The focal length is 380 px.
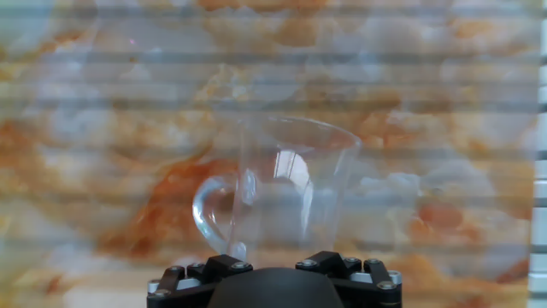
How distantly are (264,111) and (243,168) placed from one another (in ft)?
0.169

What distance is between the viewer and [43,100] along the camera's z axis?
330 mm

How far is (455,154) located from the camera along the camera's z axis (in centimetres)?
32.8

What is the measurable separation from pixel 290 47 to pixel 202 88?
3.24 inches

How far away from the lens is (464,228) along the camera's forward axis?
32.8cm

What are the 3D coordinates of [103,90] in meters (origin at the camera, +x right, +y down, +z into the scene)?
(-0.147, -0.059, 0.330)

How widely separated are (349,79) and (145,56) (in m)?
0.175

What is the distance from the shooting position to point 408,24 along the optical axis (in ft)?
1.081

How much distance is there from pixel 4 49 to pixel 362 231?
345 millimetres

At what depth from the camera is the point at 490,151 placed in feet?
1.077

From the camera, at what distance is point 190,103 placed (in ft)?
1.082

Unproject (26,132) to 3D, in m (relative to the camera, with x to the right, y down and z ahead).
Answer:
(-0.213, -0.023, 0.330)

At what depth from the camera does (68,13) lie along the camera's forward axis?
0.332m

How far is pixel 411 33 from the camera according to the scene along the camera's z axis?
32.9 cm

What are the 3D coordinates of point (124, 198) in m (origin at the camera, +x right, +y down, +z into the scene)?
(-0.129, 0.033, 0.329)

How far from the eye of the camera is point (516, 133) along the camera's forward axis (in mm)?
328

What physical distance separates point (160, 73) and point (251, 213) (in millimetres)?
143

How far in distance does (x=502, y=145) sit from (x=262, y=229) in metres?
0.216
